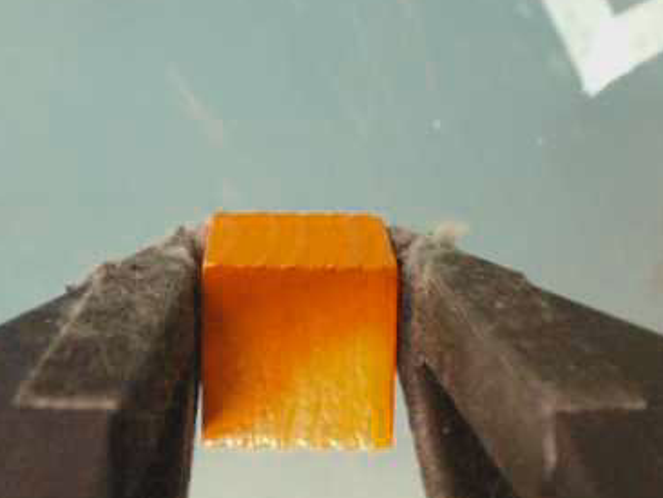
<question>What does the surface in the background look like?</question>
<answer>It is a pale grey-green surface with a white mark in the top right corner.</answer>
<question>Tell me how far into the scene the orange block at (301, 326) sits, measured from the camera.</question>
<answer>13.4cm</answer>
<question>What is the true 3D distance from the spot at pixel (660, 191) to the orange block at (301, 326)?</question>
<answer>17.5cm</answer>
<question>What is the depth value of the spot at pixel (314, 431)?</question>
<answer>13.7cm</answer>
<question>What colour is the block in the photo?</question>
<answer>Bright orange</answer>
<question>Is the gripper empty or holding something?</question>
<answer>Holding something</answer>
